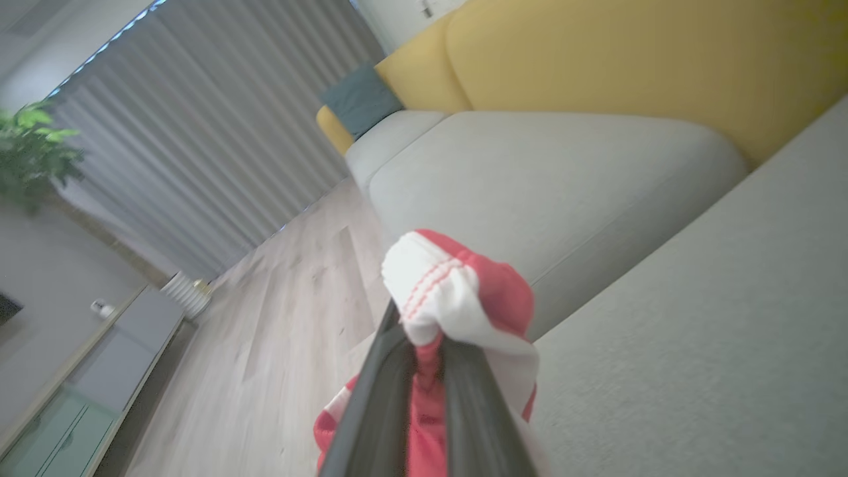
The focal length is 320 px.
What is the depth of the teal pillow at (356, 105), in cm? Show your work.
Actual size ≈ 42.9 cm
Opposite edges: (339, 119), (385, 84)
Size in pixels = sqrt((385 - 339)^2 + (119 - 84)^2) = 58 px
Distance = focal length * actual size / size in pixels = 320 * 42.9 / 58 = 236.7 cm
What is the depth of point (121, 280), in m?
2.54
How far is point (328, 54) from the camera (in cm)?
301.1
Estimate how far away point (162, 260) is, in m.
3.06
